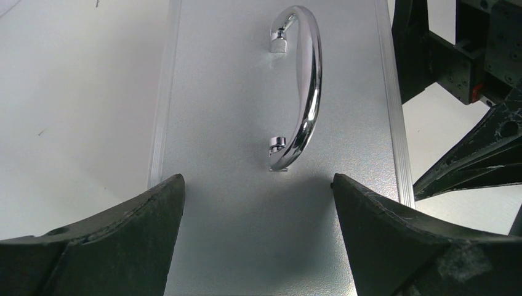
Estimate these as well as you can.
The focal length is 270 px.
Question: Is the chrome handle near (285, 153) within a radius of 20 millimetres around the gripper fingertips?
Answer: no

